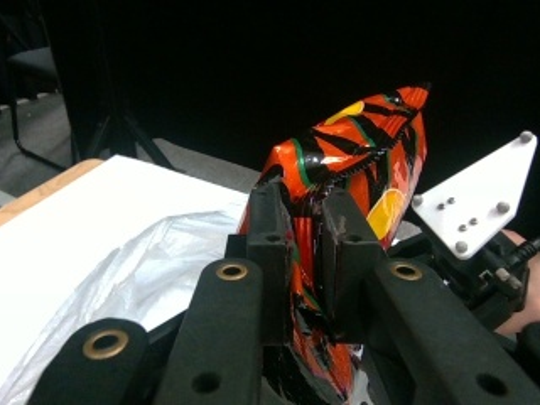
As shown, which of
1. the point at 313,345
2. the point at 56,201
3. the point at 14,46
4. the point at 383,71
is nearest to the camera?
the point at 313,345

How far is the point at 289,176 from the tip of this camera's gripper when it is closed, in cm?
1.8

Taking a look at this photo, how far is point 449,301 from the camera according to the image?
6.6 centimetres

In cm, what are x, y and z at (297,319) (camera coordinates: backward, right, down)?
(-9.5, 0.7, 3.0)

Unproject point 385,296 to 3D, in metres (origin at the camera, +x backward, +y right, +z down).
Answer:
(-0.070, 0.022, 0.018)

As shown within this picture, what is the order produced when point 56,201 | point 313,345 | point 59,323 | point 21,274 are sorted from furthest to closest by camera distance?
point 56,201, point 21,274, point 59,323, point 313,345

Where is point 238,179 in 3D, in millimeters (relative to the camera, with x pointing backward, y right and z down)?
(-1538, -132, -96)

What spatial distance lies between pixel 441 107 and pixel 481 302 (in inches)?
35.67

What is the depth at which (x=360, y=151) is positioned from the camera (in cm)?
12.7

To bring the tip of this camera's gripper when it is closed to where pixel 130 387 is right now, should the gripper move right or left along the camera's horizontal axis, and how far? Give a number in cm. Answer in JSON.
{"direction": "left", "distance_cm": 2.7}

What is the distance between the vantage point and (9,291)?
35.1 cm

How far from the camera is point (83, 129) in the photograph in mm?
1390

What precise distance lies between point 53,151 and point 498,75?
1784mm

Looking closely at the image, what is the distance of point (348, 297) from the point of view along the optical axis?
0.275 ft

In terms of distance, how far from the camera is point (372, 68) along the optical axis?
1.05m

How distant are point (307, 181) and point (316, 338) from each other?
4.8 cm

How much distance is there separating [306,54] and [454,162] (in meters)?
0.54

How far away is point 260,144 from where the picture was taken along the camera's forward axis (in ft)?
4.46

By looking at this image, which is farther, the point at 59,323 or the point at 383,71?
the point at 383,71

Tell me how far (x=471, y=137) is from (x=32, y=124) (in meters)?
2.03

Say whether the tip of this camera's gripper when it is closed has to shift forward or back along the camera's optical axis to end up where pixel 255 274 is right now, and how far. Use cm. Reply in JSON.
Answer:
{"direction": "back", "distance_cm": 4.0}

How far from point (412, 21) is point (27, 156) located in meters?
1.67

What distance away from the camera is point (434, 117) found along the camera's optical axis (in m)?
1.04

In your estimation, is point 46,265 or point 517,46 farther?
point 517,46

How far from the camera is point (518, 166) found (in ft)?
0.73

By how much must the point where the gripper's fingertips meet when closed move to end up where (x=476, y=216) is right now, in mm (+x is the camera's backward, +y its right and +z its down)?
(-108, 117, 1)

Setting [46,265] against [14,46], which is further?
[14,46]
